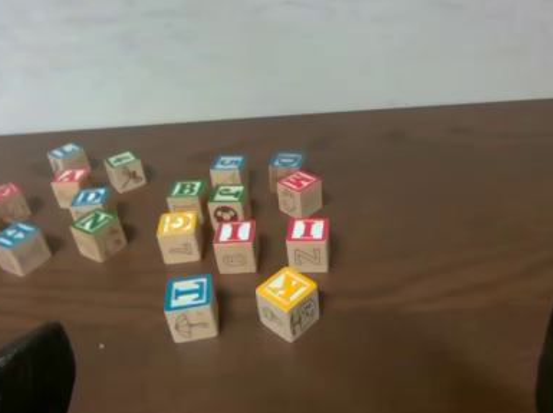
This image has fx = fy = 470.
Width-wise, the yellow block at pixel (287, 304) comes in at 0.043 m.
The yellow block at pixel (287, 304) and the blue block at pixel (190, 306) sit about 0.063 m from each other.
